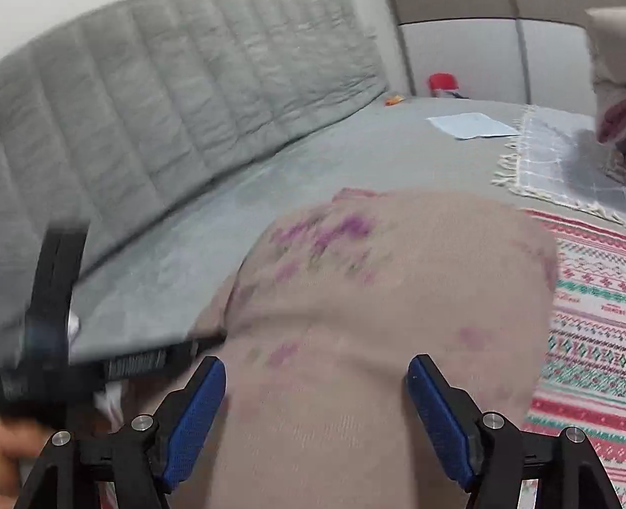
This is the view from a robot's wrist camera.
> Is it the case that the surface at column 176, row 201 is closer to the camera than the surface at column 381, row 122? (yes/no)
Yes
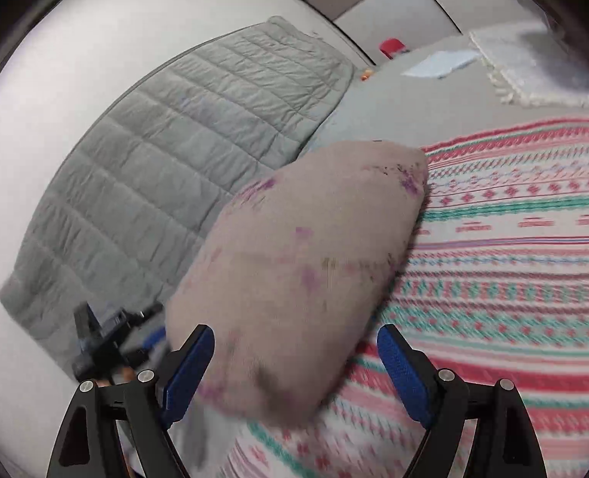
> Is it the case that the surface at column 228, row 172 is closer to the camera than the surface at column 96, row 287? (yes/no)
No
